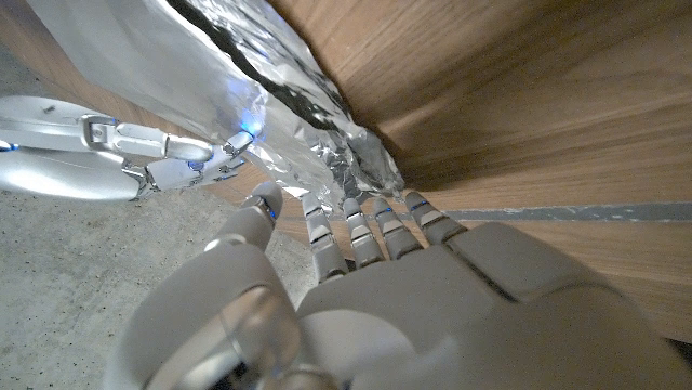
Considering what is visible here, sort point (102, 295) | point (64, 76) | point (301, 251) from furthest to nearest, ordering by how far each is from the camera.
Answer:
1. point (301, 251)
2. point (102, 295)
3. point (64, 76)

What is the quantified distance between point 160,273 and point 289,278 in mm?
372

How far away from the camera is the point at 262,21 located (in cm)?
12.3

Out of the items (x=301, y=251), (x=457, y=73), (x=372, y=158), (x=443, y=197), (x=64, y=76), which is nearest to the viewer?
(x=457, y=73)

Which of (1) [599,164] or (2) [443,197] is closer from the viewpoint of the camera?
(1) [599,164]

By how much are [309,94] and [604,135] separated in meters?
0.15

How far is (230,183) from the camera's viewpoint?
51.6cm

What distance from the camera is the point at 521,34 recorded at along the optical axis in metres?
0.09

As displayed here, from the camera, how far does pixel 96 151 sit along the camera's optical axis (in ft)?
0.55

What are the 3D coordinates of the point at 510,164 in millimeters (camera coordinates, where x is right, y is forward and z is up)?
(104, 147, 21)

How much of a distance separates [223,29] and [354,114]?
8.6 centimetres

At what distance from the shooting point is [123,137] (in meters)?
0.17

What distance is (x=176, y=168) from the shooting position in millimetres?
204

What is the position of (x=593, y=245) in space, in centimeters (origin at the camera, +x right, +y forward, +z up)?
(19.5, 18.6, -3.1)

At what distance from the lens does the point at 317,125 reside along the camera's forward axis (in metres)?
0.16

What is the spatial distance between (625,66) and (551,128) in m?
0.03

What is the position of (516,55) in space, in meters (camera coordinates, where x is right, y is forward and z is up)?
(0.071, 0.097, 0.054)

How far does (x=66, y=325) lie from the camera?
0.54 meters

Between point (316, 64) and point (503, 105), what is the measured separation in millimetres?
99

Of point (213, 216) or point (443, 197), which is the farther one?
point (213, 216)

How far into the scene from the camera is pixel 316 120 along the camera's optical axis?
158 mm

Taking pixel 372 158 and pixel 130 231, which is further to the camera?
pixel 130 231

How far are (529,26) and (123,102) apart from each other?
0.47 meters
